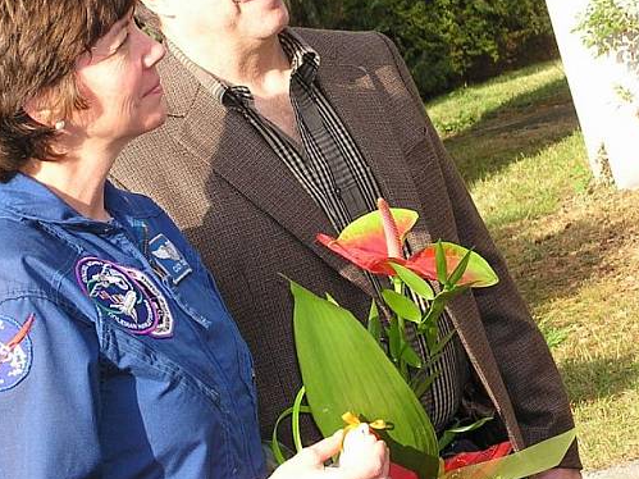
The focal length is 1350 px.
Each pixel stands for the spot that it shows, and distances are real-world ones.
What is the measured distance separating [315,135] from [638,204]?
22.0 feet

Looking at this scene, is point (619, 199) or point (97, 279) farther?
point (619, 199)

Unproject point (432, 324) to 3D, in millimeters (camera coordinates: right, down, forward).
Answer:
(175, 132, 2096)

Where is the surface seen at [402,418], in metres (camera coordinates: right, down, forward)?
(0.12, 0.25, 1.93)

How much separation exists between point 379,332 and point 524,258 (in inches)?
259

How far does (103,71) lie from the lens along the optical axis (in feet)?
6.24

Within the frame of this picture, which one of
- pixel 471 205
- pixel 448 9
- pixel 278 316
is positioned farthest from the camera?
pixel 448 9

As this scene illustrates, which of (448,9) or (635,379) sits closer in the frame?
(635,379)

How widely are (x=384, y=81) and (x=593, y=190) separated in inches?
283

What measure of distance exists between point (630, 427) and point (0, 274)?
414 cm

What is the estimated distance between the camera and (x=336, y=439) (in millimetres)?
1817

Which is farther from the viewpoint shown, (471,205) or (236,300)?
(471,205)

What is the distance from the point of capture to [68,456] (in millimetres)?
1668

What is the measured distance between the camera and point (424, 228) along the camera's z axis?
103 inches

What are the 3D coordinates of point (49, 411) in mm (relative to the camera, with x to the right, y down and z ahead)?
(-333, 212, 1663)

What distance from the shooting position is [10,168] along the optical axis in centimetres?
192

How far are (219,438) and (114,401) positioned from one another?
6.9 inches

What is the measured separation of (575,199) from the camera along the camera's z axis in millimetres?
9716

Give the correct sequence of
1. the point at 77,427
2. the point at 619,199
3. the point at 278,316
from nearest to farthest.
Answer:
the point at 77,427 < the point at 278,316 < the point at 619,199

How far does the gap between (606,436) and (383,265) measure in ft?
12.0

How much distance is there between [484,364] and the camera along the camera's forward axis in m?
2.57

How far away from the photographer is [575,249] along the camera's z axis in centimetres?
853

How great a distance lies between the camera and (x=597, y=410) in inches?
227
